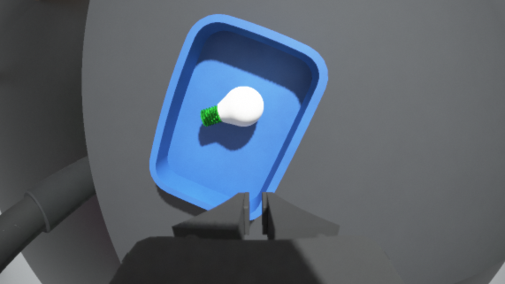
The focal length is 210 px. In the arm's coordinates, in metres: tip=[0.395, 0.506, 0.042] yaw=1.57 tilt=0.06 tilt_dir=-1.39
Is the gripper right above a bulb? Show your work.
Bulb: at (235, 109)
Going straight down, the gripper lands at: (260, 158)
Error right in the picture ≈ -0.015 m
Error up in the picture ≈ 0.044 m
Picture right, in the arm's axes = (cos(yaw), sin(yaw)) = (cos(1.57), sin(1.57)) = (0.001, 1.000)
Picture up, in the arm's axes = (-sin(yaw), cos(yaw)) = (-1.000, 0.001)
Move = error right · picture right + error up · picture up = -0.015 · (0.001, 1.000) + 0.044 · (-1.000, 0.001) = (-0.044, -0.015) m
New position = tip + move = (0.395, 0.506) + (-0.044, -0.015) = (0.351, 0.491) m
Distance to move = √((-0.044)² + (-0.015)²) = 0.046 m
Lined up (within 0.02 m)? 0.046 ≥ 0.02, so no
